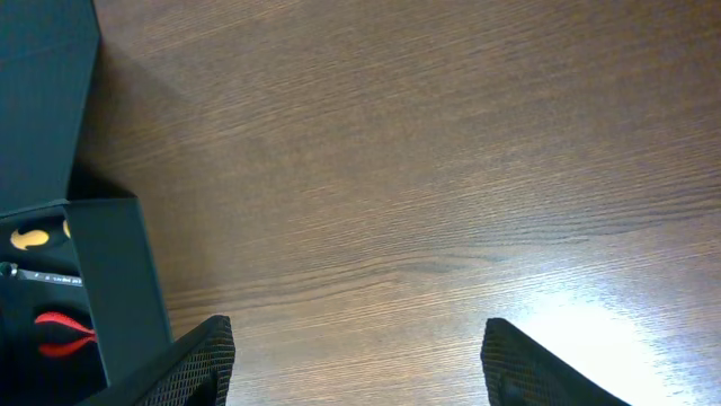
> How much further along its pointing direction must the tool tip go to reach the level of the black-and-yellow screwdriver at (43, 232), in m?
0.240 m.
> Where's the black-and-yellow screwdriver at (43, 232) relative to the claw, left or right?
Left.
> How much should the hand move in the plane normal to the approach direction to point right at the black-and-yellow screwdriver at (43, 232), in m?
0.313 m left, 0.106 m down.
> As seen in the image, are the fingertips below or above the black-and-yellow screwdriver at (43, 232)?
Below.
